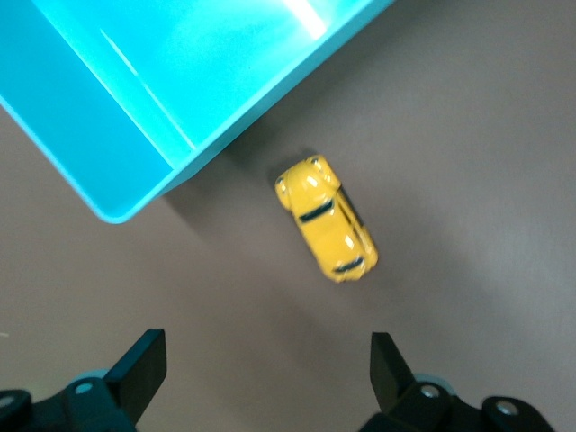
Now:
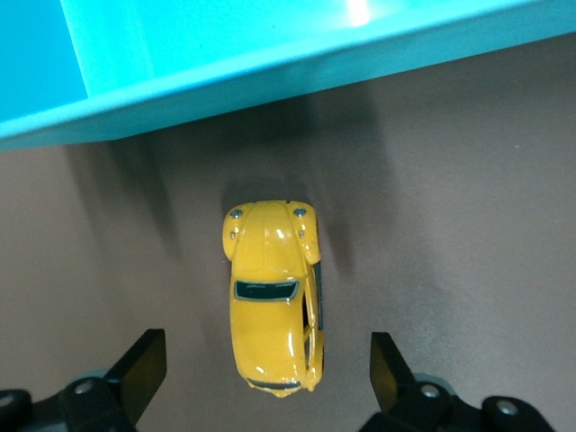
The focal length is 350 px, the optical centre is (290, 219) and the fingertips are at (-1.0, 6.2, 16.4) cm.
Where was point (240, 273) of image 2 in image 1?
[298, 211]
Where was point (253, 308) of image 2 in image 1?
[314, 225]
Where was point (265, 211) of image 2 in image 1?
[295, 171]
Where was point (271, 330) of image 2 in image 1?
[331, 234]
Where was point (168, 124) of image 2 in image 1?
[217, 153]
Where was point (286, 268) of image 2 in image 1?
[322, 195]
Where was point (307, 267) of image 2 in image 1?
[334, 190]
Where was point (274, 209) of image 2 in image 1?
[300, 167]
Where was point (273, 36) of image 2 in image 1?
[258, 73]
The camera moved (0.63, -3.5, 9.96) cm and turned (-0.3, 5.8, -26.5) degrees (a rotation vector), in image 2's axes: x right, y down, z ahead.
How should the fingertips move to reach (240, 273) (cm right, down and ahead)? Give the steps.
Same point in image 1: (298, 211)
Lens distortion: small
Corrected for the turn = (298, 211) rotated by (0.3, -5.8, 26.5) degrees = (267, 206)
Disparity in y = 206 - 273 = -67 px
Pixels from centre = 206 - 219 = -13 px
Depth = (focal length · move down - pixels from centre · move ahead) / disparity = (350 · (-3.5) - (-13) · 9.96) / (-67) = (-1225 - (-129.48)) / (-67) = -1095.52 / (-67) = 16.4 cm
Right of the camera = (x - centre x) · depth / focal length = (240 - 290) · 16.4 / 350 = -2.3 cm
Down from the camera = (y - centre y) · depth / focal length = (273 - 219) · 16.4 / 350 = 2.5 cm
Offset = (right, down, depth) - fingertips = (-2.3, 2.5, 16.4) - (-1.0, 6.2, 16.4) = (-1.3, -3.7, 0.0) cm
Between the fingers? no
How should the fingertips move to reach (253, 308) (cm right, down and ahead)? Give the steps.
Same point in image 1: (314, 225)
Lens distortion: small
Corrected for the turn = (314, 225) rotated by (0.3, -5.8, 26.5) degrees = (275, 225)
Disparity in y = 225 - 308 = -83 px
Pixels from centre = 225 - 219 = 6 px
Depth = (focal length · move down - pixels from centre · move ahead) / disparity = (350 · (-3.5) - 6 · 9.96) / (-83) = (-1225 - 59.76) / (-83) = -1284.76 / (-83) = 15.5 cm
Right of the camera = (x - centre x) · depth / focal length = (253 - 290) · 15.5 / 350 = -1.6 cm
Down from the camera = (y - centre y) · depth / focal length = (308 - 219) · 15.5 / 350 = 3.9 cm
Offset = (right, down, depth) - fingertips = (-1.6, 3.9, 15.5) - (-1.0, 6.2, 16.4) = (-0.6, -2.3, -0.9) cm
Between the fingers? no
